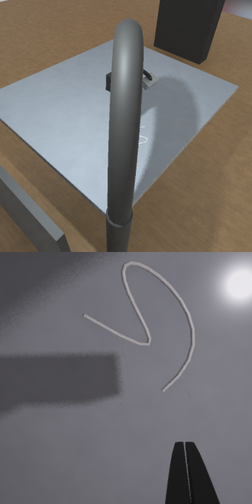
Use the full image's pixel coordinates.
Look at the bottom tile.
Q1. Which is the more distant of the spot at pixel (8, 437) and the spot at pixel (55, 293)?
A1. the spot at pixel (8, 437)

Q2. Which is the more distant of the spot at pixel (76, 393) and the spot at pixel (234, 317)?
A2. the spot at pixel (76, 393)

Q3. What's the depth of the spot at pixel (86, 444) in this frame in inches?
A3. about 15.7 inches

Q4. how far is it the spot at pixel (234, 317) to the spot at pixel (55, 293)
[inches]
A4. about 9.1 inches

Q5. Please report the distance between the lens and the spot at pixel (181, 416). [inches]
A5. about 13.9 inches

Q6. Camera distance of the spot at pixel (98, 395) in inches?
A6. about 14.1 inches

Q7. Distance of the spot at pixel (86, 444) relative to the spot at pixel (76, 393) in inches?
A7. about 3.8 inches

